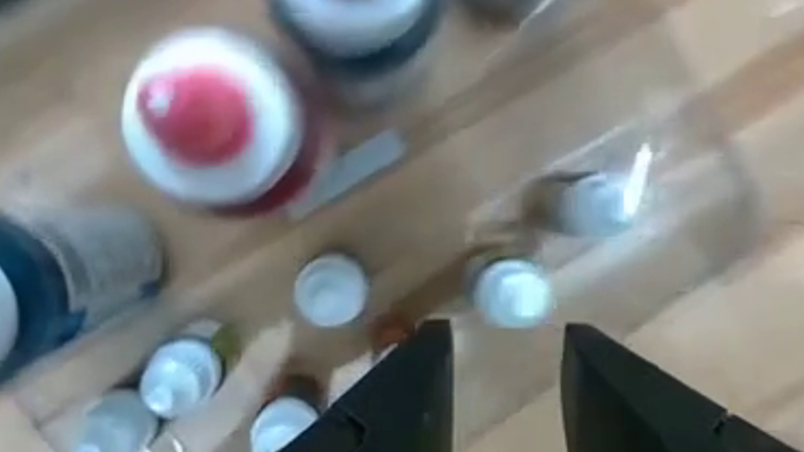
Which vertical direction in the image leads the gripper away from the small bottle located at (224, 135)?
Down

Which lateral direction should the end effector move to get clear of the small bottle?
Right

